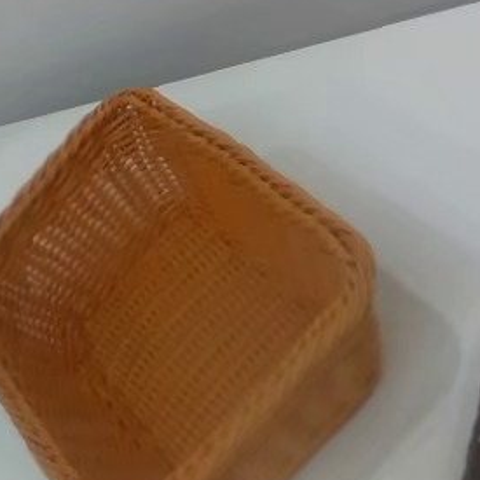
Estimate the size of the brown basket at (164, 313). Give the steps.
True size ≈ 20.1 cm
Edges: (42, 466), (291, 183)
Size in pixels = √((291 - 42)² + (466 - 183)²) = 377 px
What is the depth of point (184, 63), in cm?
84.9
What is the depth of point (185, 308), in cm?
67.8
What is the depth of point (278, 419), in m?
0.49
